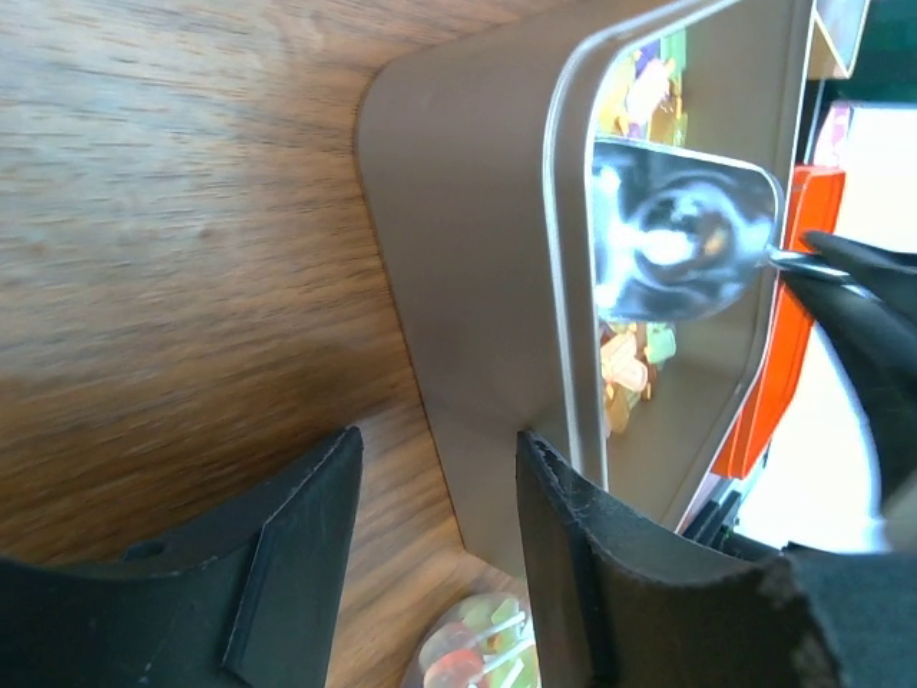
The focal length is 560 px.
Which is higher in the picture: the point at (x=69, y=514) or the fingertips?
the fingertips
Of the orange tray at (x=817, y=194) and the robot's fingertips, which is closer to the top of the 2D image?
the orange tray at (x=817, y=194)
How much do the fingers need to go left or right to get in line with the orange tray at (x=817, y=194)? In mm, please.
right: 273 mm
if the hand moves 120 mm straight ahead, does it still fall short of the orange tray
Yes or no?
yes
